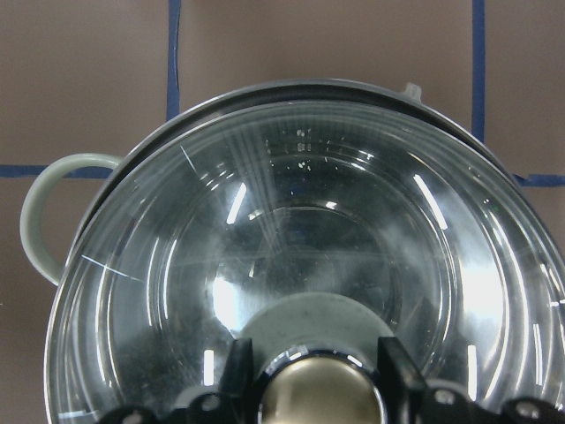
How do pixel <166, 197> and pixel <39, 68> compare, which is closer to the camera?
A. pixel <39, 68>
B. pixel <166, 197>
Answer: B
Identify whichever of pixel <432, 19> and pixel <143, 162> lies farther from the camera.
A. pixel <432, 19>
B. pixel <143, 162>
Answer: A
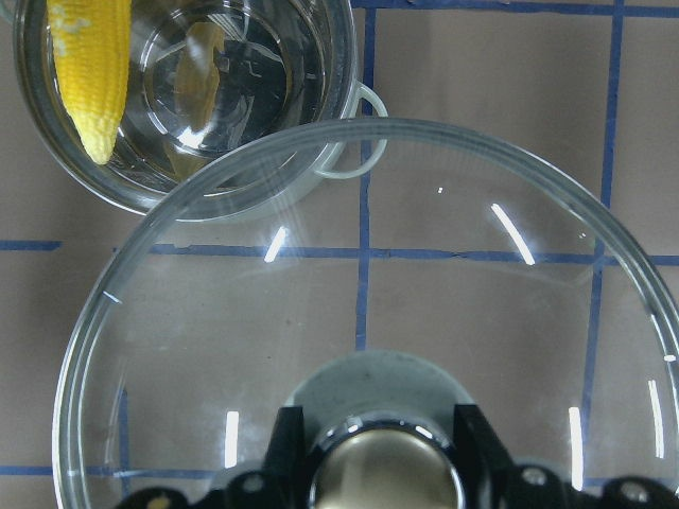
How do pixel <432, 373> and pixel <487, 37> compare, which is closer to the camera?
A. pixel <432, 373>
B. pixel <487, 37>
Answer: A
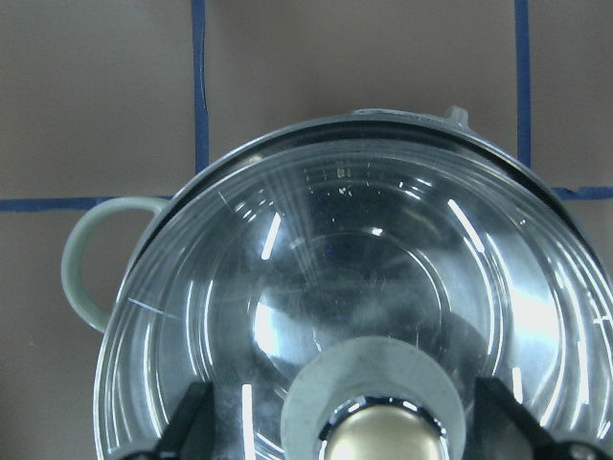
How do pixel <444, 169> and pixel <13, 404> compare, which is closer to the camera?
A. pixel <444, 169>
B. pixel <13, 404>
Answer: A
